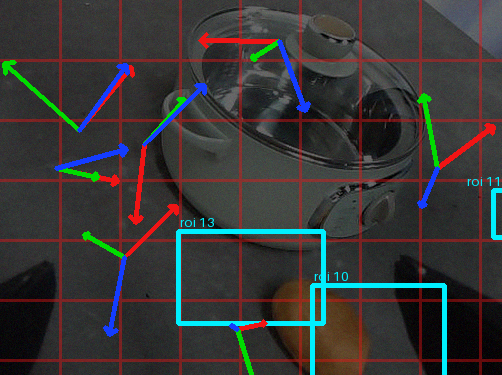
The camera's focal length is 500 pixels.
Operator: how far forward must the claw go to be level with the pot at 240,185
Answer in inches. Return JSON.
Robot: {"estimate_in": 11.5}
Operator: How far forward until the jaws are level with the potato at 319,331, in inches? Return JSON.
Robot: {"estimate_in": 8.4}
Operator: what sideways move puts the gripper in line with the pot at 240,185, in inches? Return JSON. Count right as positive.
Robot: {"right_in": 0.5}
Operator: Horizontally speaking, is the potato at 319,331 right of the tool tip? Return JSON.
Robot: {"estimate": true}
